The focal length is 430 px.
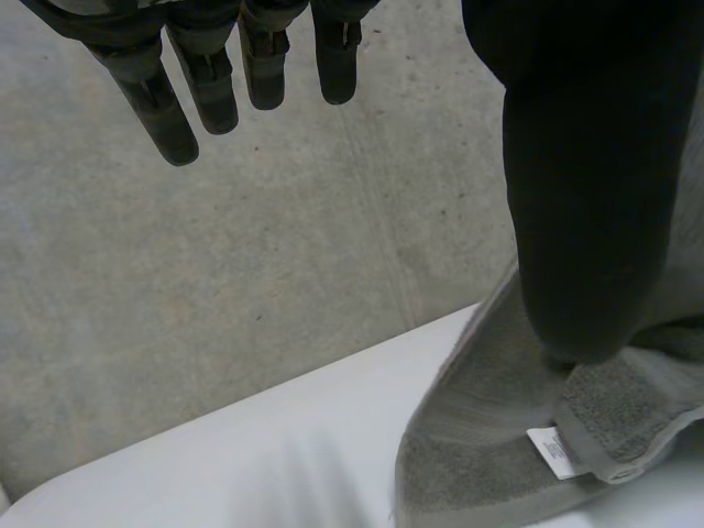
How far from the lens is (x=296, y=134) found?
0.589m

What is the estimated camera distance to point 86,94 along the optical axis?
0.520 meters

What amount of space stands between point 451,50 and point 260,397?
57.1 centimetres

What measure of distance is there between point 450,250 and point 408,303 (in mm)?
104

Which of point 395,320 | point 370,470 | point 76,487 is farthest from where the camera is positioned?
point 395,320

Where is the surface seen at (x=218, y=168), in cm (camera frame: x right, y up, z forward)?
(-17.7, 13.0, 56.6)

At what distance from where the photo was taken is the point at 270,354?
23.88 inches

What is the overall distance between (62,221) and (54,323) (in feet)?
0.421

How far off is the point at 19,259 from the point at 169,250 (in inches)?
6.77

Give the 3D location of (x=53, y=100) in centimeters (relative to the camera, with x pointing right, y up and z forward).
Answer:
(-35.8, 20.0, 51.1)

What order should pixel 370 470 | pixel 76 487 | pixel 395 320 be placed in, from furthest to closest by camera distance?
pixel 395 320
pixel 76 487
pixel 370 470

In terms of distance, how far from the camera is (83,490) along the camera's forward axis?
49.6cm

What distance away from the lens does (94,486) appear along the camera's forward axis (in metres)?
0.493

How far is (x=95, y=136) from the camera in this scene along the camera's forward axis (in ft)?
1.727

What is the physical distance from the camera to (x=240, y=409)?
0.570m

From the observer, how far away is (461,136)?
651mm

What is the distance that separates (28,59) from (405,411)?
0.589 meters

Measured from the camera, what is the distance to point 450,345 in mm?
563

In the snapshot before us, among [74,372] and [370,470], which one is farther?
[74,372]

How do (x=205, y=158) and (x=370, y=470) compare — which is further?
(x=205, y=158)

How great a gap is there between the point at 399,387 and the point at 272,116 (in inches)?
15.25

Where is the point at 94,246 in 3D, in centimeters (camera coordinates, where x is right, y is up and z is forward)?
(-32.5, 2.6, 53.8)
